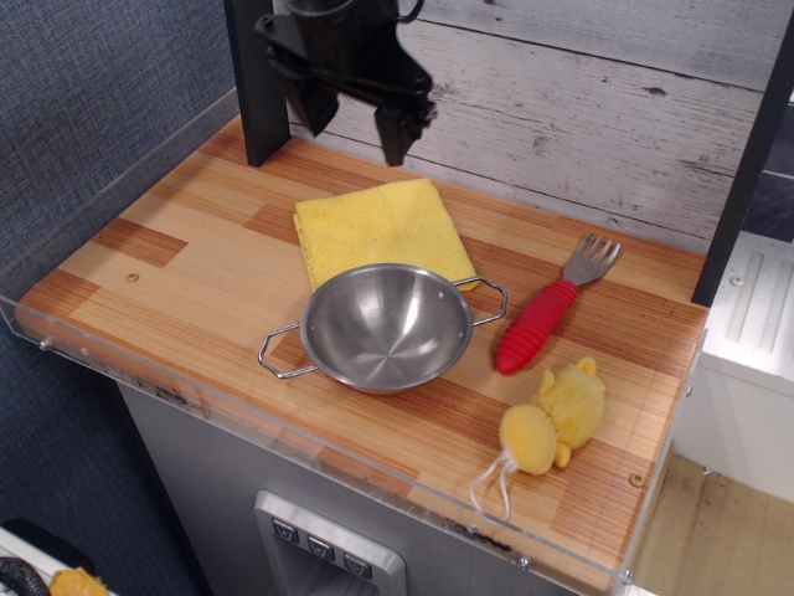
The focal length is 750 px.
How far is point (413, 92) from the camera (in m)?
0.369
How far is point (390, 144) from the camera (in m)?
0.401
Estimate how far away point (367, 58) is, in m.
0.373
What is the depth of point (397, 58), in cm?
37.0
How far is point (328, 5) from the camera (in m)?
0.331
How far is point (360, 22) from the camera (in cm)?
36.0
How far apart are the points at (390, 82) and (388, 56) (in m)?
0.016
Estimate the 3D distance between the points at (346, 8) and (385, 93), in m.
0.052
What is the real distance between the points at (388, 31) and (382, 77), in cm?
3.0
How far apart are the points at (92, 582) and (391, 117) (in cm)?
24.4
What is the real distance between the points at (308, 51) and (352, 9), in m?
0.036
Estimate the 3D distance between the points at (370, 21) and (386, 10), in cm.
1.4
